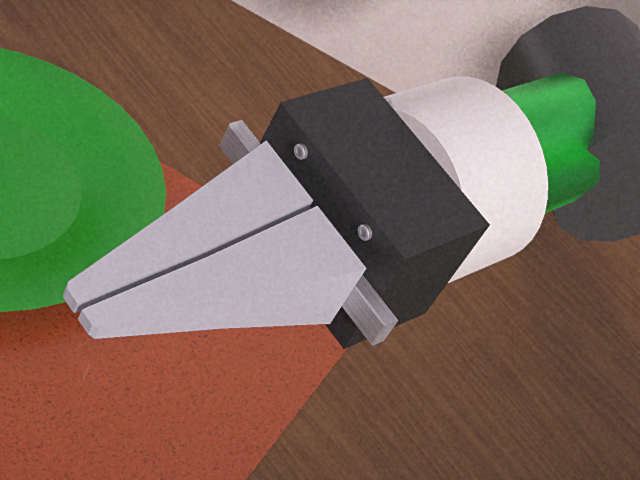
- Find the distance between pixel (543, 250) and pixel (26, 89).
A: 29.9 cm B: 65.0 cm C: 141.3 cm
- A
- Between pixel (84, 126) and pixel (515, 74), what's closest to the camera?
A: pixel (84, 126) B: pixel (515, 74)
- B
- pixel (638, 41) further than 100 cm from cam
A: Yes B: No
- B
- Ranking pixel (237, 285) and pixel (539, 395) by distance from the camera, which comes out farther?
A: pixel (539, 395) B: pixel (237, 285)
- A
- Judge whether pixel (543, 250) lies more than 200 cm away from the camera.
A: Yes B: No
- B
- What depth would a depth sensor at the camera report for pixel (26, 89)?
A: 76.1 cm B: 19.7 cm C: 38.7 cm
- A
